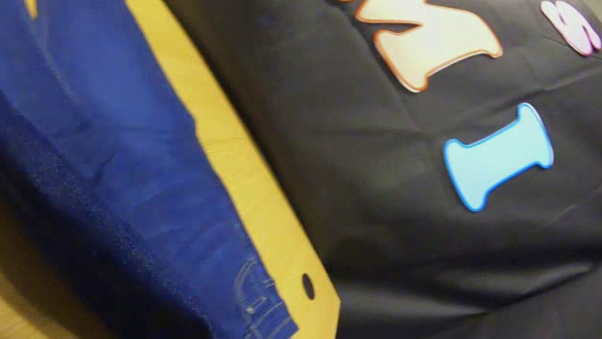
Query: Depth to the black booth wall located at (441, 268), please.
Result: 68.3 centimetres.
Query: How far is the surface at (377, 121) from me, looking through this camera?
Result: 60.2 centimetres.
Query: How far is the surface at (310, 208) from me, looking through this camera?
Result: 68.0 centimetres.
Query: Tell me the distance from the viewpoint to the surface at (387, 279).
Result: 71.8 centimetres.
Query: Along the viewing direction, how far away is the surface at (209, 7)?
Result: 59.4 centimetres.
Query: The surface at (462, 176) — depth?
Result: 59.3 centimetres.
Query: Say the depth of the surface at (252, 15).
Result: 60.1 centimetres.
